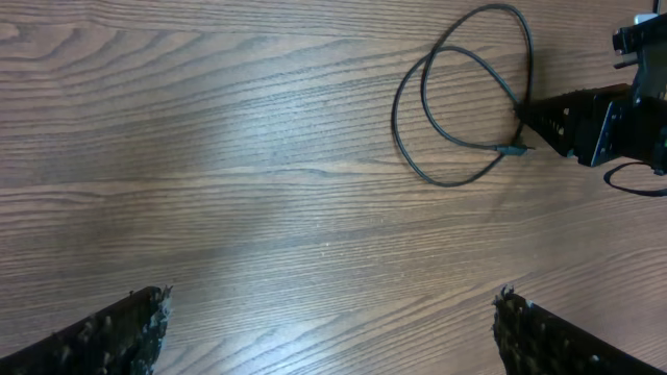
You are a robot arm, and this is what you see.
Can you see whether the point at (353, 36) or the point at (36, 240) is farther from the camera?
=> the point at (353, 36)
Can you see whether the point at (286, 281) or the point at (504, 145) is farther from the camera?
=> the point at (504, 145)
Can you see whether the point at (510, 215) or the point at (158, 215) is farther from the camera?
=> the point at (510, 215)
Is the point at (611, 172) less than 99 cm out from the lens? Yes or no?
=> yes
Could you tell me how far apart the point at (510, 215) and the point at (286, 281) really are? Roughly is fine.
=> roughly 28 cm
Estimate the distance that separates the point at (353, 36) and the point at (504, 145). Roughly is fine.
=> roughly 22 cm
